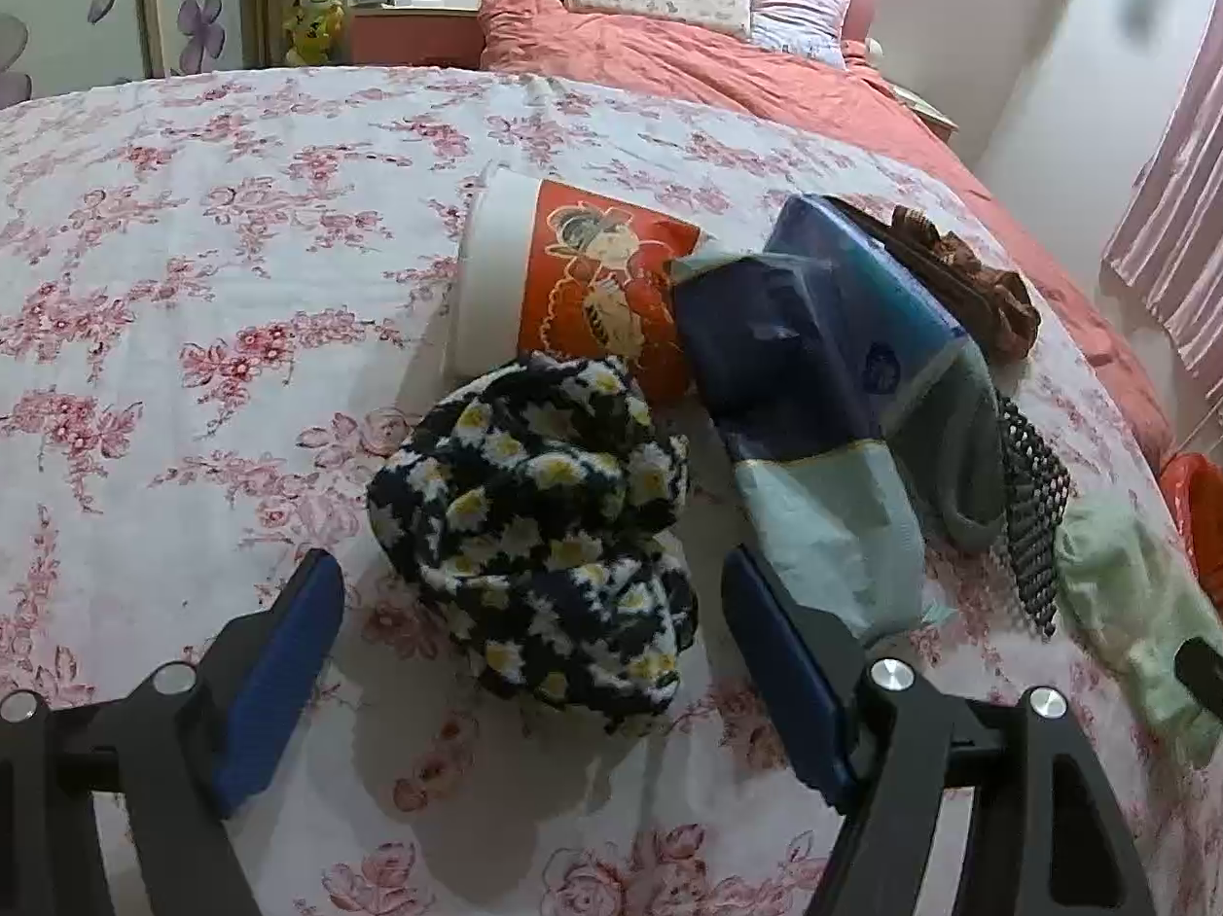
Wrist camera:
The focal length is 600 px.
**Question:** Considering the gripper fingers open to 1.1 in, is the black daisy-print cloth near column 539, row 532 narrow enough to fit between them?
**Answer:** no

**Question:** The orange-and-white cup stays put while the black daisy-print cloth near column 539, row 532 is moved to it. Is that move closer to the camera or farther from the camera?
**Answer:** farther

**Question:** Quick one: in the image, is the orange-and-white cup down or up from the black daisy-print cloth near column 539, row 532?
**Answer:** up

